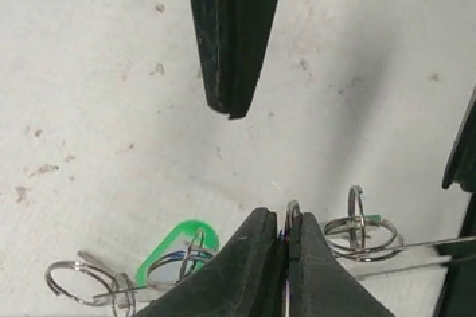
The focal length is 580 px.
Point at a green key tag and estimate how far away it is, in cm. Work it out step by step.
Position in the image: (188, 229)
Opposite edges: (141, 264), (212, 230)
Size in the image = √((212 - 141)² + (264 - 230)²) = 79 px
True size ≈ 3.9 cm
Depth = focal length × true size / size in the image = 580 × 3.9 / 79 = 28.6 cm
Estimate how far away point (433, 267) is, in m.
0.290
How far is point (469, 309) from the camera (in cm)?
28.3
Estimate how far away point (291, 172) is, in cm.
30.1
